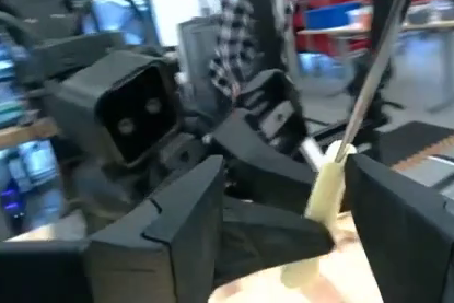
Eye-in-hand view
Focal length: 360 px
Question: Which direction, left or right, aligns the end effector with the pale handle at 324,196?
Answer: Right

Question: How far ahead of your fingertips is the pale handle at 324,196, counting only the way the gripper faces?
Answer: 14 mm

